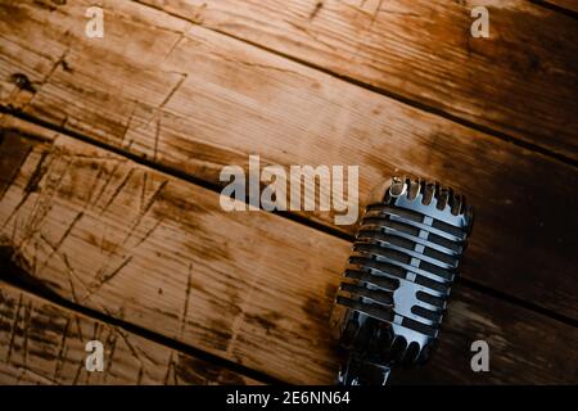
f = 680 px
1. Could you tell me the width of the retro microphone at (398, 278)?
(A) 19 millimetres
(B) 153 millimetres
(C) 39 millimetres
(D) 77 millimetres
D
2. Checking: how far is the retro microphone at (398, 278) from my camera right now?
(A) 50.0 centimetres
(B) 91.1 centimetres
A
